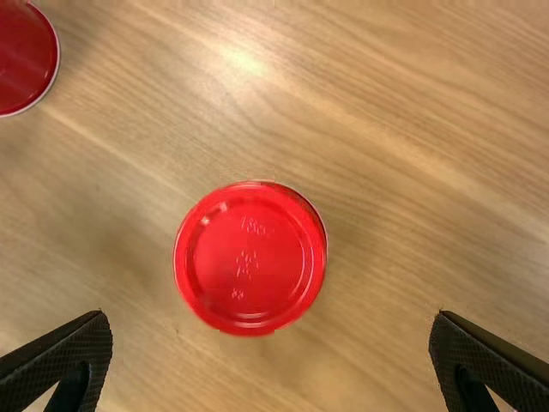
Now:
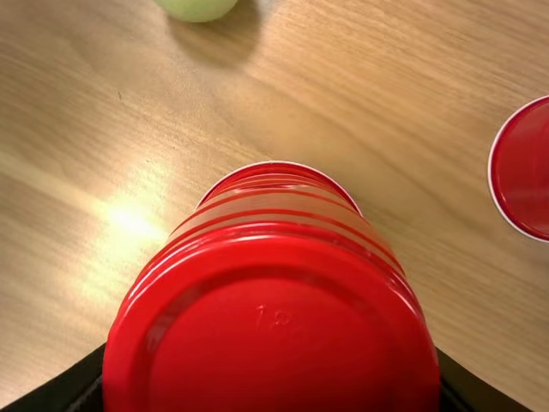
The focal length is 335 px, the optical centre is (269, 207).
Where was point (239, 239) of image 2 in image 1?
moved
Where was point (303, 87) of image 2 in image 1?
[345, 342]
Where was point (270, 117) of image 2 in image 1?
[313, 366]
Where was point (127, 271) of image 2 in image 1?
out of view
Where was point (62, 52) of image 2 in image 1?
[127, 283]
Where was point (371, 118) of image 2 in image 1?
[405, 376]
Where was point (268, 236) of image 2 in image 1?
moved
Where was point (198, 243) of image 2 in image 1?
moved
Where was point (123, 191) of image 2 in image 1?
out of view
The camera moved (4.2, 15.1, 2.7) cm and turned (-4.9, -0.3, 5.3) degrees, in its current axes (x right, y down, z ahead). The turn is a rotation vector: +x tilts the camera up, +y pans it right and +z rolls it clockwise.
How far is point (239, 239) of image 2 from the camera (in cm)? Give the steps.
In image 1: it moved, so can't triangulate
Depth ≈ 5.7 cm
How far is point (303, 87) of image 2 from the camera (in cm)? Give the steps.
In image 1: (345, 342)
Lens distortion: small
With the camera's turn undone = (345, 342) rotated by (4.9, 0.3, -5.3) degrees = (355, 303)
Shift in y = 303 - 87 = 216 px
Pixels from centre = 303 - 207 = 96 px
Depth = (focal length · move down - pixels from centre · move ahead) / shift = (335 · 15.1 - 96 · 2.7) / 216 = (5058.5 - 259.2) / 216 = 4799.3 / 216 = 22.2 cm
